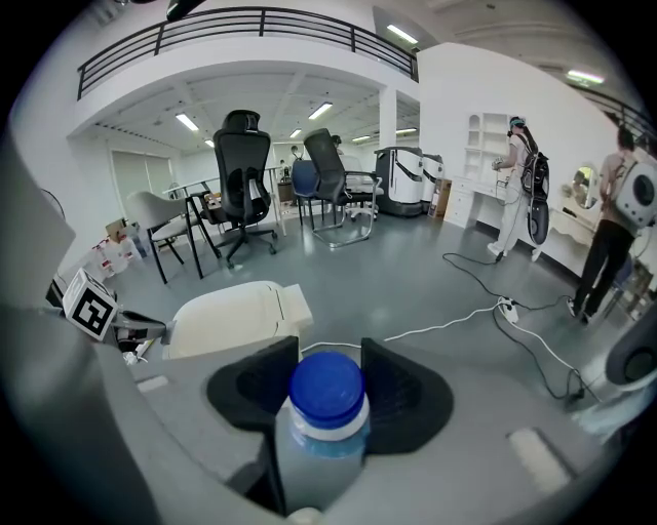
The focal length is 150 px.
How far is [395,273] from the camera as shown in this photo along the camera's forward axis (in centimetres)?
107.2

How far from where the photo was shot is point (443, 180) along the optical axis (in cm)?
201.0

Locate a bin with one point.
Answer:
[230, 317]

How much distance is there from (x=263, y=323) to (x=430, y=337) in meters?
0.753

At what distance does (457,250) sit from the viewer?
134.5cm

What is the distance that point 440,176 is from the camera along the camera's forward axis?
2.300 m

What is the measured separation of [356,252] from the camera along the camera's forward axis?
1.354m

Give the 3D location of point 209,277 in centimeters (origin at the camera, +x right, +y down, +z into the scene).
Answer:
(-97.2, 13.8, 108.2)

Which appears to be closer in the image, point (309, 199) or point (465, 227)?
point (309, 199)

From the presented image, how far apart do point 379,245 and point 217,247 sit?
5.297 ft

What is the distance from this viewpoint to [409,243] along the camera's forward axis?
1486 mm

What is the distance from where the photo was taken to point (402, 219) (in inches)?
86.62

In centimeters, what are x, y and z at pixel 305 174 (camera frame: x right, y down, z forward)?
(-29.5, -107.9, 179.0)

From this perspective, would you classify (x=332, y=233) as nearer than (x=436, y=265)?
No

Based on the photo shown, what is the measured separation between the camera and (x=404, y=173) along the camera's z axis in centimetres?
198.0

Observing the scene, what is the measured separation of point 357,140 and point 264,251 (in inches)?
258.43

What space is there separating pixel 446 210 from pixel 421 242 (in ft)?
4.339

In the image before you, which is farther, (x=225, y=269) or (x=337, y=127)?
(x=337, y=127)
